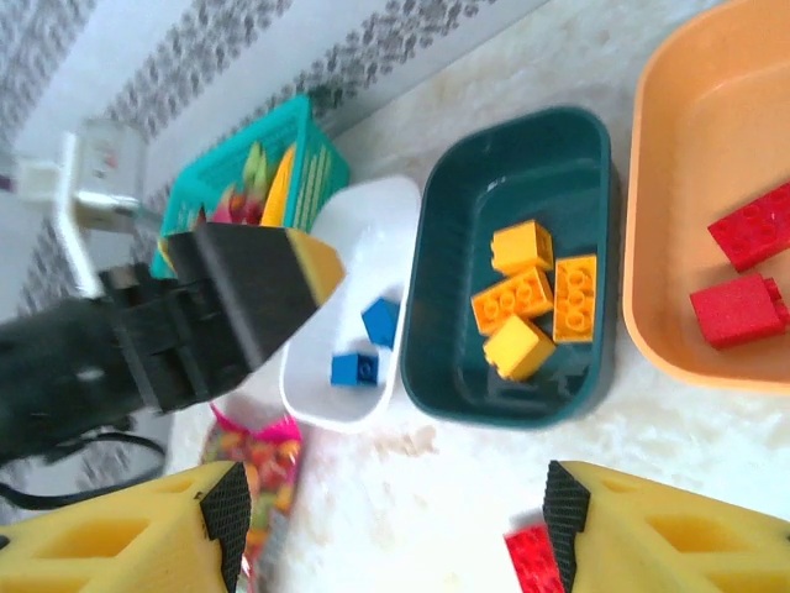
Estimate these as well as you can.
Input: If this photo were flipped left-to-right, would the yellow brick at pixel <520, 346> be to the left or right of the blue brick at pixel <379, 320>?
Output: left
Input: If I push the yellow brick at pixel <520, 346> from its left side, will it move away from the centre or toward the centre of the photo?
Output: away from the centre
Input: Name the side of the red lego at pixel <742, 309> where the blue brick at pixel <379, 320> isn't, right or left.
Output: right
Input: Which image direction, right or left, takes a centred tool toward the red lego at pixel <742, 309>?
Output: right
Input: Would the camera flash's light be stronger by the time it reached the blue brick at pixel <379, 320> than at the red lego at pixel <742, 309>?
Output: no
